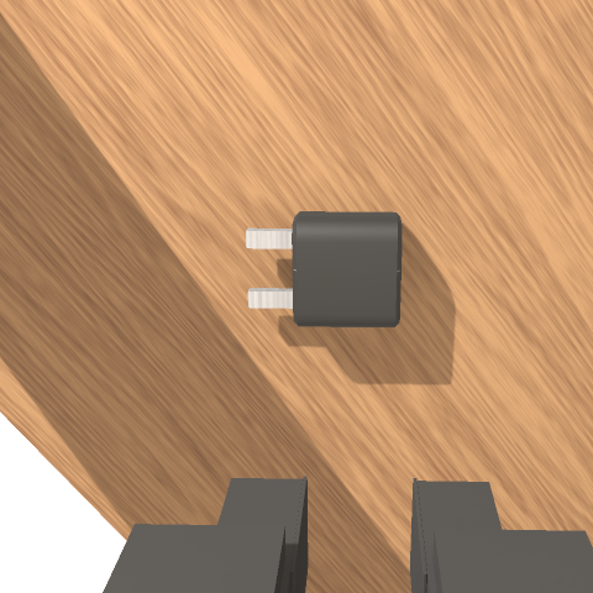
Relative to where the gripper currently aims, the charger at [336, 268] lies 0.9 cm to the left and 1.0 cm up.
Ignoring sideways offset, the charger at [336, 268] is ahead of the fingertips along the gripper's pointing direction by 13.4 cm.
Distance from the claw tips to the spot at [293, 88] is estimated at 17.2 cm.
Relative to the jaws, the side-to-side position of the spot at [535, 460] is 6.9 cm to the right.
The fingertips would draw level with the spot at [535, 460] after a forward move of 15.8 cm.
